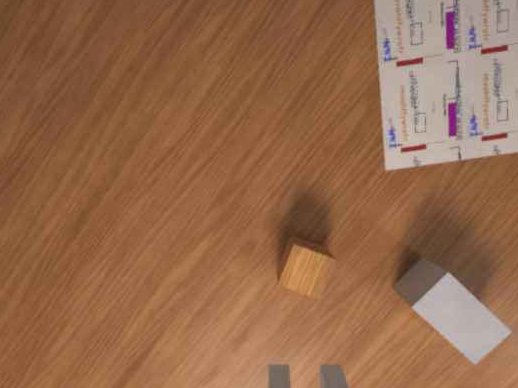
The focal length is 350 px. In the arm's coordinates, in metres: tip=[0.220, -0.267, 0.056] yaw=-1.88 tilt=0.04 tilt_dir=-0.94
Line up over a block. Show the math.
Block: at (305, 267)
Where the gripper would land: (284, 271)
Gap right in the picture: about 0.014 m
Gap up in the picture: about 0.002 m
Picture right, in the arm's axes = (cos(yaw), sin(yaw)) = (cos(-1.88), sin(-1.88)) = (-0.304, -0.953)
Picture up, in the arm's axes = (-sin(yaw), cos(yaw)) = (0.953, -0.304)
Move = gap right * picture right + gap up * picture up = 0.014 * (-0.304, -0.953) + 0.002 * (0.953, -0.304) = (-0.002, -0.014) m
Goal = tip + move = (0.220, -0.267) + (-0.002, -0.014) = (0.218, -0.281) m
Distance to move = sqrt((-0.002)^2 + (-0.014)^2) = 0.014 m
Lined up before the move (within 0.02 m)? 0.014 < 0.02, so yes
